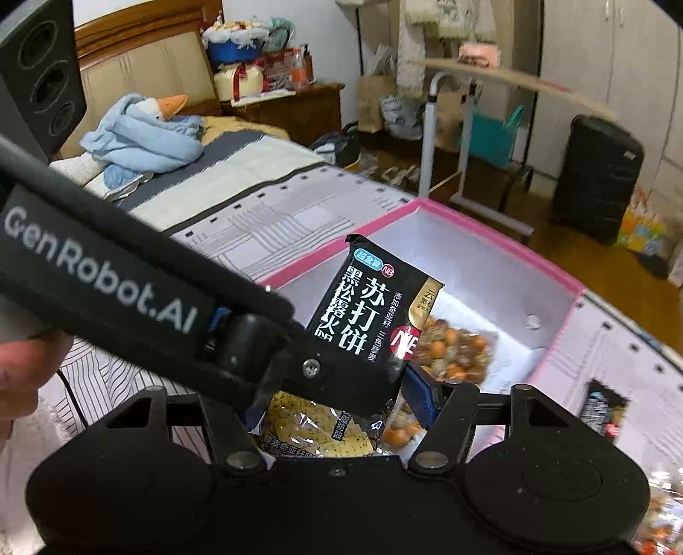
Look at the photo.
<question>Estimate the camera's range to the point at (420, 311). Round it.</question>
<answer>roughly 13 cm</answer>
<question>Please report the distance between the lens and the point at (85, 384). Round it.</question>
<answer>roughly 30 cm</answer>
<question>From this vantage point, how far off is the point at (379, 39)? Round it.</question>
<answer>roughly 130 cm</answer>
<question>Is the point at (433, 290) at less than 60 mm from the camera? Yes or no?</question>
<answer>no</answer>
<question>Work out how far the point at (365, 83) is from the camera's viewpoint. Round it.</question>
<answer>roughly 141 cm</answer>
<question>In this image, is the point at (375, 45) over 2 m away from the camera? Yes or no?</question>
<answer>no</answer>
